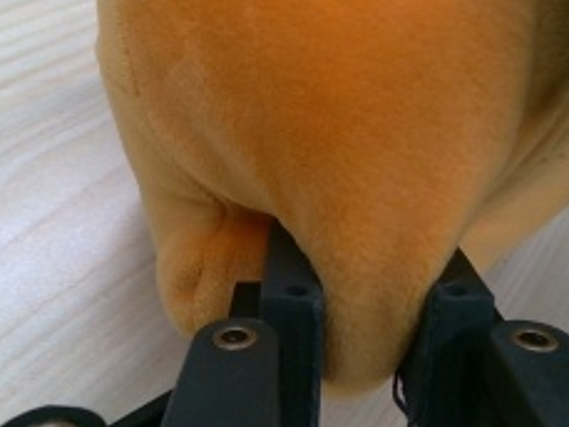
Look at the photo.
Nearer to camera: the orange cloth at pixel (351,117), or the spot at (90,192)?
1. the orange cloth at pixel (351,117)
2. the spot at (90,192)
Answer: 1
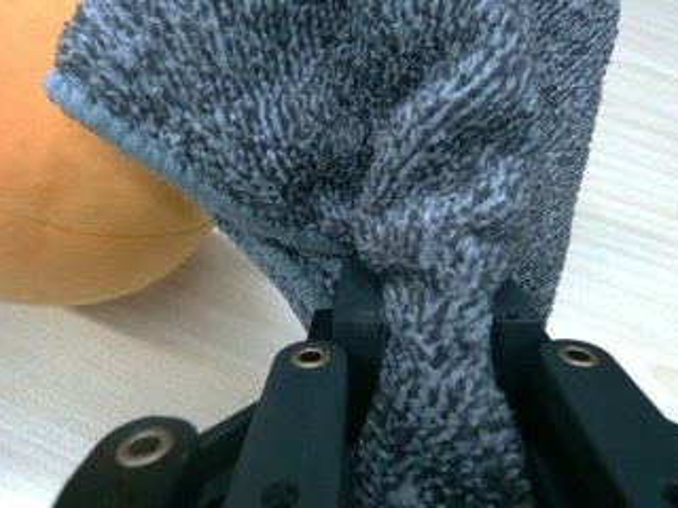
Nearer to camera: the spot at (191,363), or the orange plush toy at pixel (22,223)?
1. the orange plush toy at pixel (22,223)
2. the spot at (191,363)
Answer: 1
